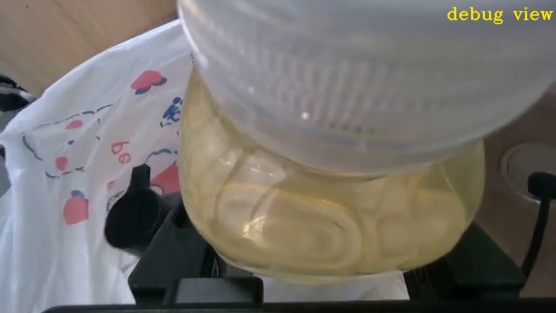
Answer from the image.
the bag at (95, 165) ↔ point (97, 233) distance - 6 cm
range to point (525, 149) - 26 cm
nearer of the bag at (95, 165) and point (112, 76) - point (112, 76)
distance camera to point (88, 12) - 48 cm
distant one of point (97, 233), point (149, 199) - point (97, 233)
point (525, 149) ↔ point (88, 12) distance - 63 cm
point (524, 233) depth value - 22 cm
